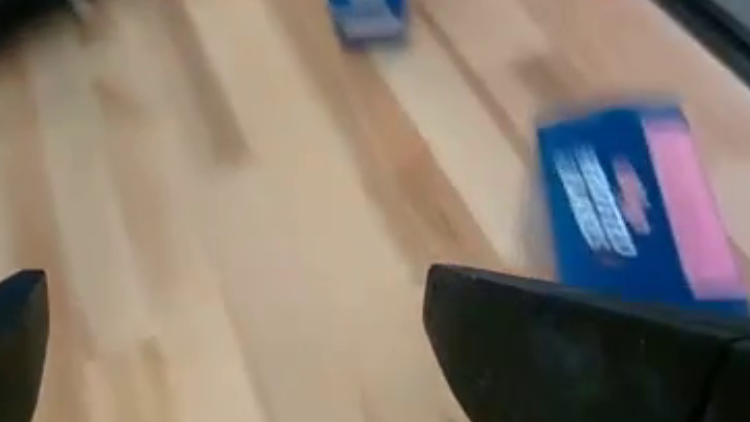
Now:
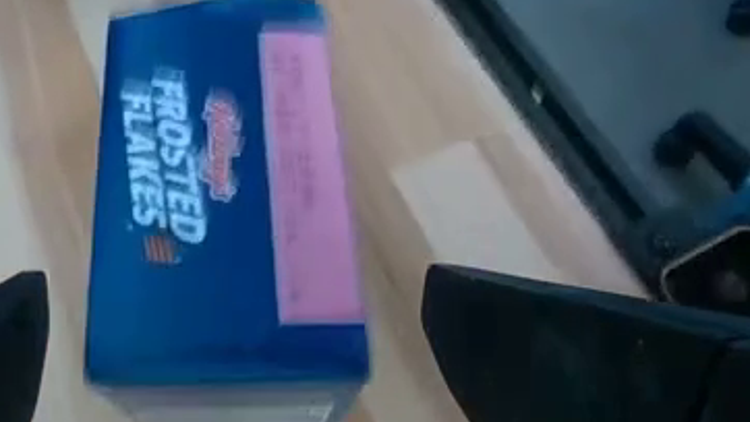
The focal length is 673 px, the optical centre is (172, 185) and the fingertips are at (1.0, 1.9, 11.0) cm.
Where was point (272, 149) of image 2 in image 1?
[669, 203]
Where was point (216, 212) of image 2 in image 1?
[641, 240]
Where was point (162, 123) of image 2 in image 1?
[593, 190]
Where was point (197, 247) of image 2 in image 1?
[633, 259]
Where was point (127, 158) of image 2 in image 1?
[573, 211]
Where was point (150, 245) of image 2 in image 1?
[601, 259]
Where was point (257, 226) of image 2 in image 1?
[668, 247]
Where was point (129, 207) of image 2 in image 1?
[582, 239]
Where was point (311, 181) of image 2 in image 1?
[697, 219]
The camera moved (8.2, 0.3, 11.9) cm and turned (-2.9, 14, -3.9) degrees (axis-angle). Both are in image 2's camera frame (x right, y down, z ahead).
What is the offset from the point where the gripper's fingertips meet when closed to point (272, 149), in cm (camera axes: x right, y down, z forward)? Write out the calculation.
Match in image 1: (669, 203)
Lens distortion: too large to triangulate
Depth by eye ~ 11.8 cm
Right of the camera = (x - centre x) * depth / focal length = (272 - 172) * 11.8 / 673 = 1.8 cm
Down from the camera = (y - centre y) * depth / focal length = (149 - 185) * 11.8 / 673 = -0.6 cm
Offset = (right, down, depth) - fingertips = (1.8, -0.6, 11.8) - (1.0, 1.9, 11.0) = (0.8, -2.5, 0.8) cm
Between the fingers? no
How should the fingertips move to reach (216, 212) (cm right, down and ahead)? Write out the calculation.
Match in image 1: (641, 240)
Lens distortion: small
Corrected for the turn = (641, 240) rotated by (2.9, -14, 3.9) degrees = (425, 224)
Disparity in x = 425 - 216 = 209 px
Pixels from centre = 425 - 172 = 253 px
Depth = (focal length * move right - pixels from centre * move ahead) / disparity = (673 * 8.2 - 253 * 11.9) / 209 = (5518.6 - 3010.7) / 209 = 2507.9 / 209 = 12.0 cm
Right of the camera = (x - centre x) * depth / focal length = (216 - 172) * 12.0 / 673 = 0.8 cm
Down from the camera = (y - centre y) * depth / focal length = (212 - 185) * 12.0 / 673 = 0.5 cm
Offset = (right, down, depth) - fingertips = (0.8, 0.5, 12.0) - (1.0, 1.9, 11.0) = (-0.2, -1.4, 1.0) cm
Between the fingers? maybe
